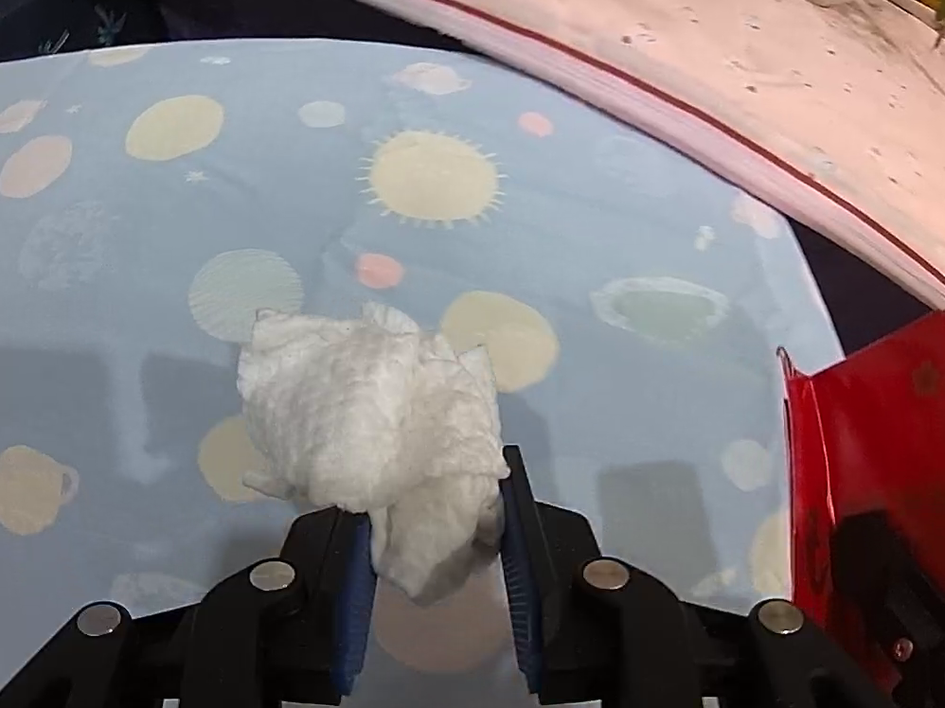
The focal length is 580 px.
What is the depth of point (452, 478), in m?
0.10
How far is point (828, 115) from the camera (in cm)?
33.4
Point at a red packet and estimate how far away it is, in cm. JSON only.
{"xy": [885, 432], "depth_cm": 10.2}
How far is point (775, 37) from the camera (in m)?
0.40
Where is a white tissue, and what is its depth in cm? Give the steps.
Location: (365, 415)
Edges: (268, 463), (500, 445)
Apparent size = √((500 - 268)² + (463 - 445)²) = 233 px
Actual size ≈ 4.3 cm
Depth = focal length · actual size / apparent size = 580 · 4.3 / 233 = 10.7 cm
